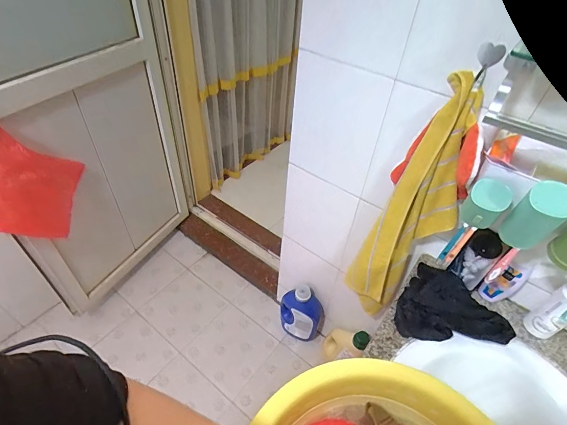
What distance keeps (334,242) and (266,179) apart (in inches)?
40.29

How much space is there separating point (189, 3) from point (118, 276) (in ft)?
4.240

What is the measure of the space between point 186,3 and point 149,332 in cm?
149.3

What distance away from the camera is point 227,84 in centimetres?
166.9

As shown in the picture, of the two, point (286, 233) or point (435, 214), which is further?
point (286, 233)

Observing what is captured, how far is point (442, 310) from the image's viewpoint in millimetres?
702

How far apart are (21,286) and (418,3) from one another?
4.383 ft

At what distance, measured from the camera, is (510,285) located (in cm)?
73.4

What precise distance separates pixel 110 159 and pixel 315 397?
1.273 metres

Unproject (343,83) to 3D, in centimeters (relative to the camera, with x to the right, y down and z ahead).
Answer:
(13.7, -29.9, 75.7)

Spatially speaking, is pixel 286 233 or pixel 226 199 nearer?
pixel 286 233

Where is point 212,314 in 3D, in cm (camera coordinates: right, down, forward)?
(-33.6, 48.7, 156.1)

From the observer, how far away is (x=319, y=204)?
3.503 feet

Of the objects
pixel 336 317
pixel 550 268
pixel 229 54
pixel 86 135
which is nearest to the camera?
pixel 550 268

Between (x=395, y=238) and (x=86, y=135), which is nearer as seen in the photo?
(x=395, y=238)

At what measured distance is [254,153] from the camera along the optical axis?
7.620 feet

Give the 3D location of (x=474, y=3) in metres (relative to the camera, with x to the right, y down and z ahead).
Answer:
(0.332, -0.363, 0.570)

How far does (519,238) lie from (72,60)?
1168 mm

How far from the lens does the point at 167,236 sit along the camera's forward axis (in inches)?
69.49

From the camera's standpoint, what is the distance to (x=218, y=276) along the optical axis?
5.583 feet

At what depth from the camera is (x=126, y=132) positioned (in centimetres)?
128.5

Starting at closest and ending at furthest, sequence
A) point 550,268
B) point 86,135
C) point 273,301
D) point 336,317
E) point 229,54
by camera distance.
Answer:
1. point 550,268
2. point 86,135
3. point 336,317
4. point 273,301
5. point 229,54

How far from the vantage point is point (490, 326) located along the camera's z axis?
0.672m
